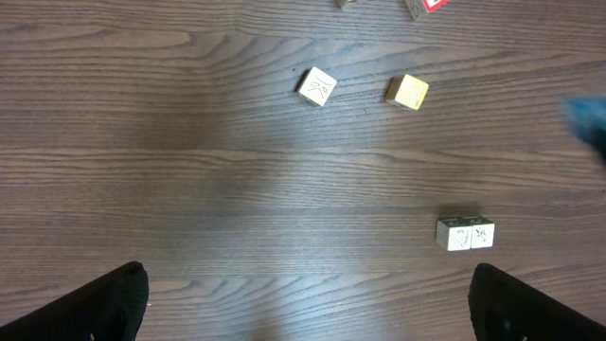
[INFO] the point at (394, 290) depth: 16.2 inches
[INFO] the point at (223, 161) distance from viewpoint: 13.7 inches
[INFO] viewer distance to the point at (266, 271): 15.1 inches
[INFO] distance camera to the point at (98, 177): 13.2 inches
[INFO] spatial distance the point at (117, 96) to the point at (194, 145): 3.6 inches
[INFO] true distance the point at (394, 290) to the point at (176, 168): 12.5 inches
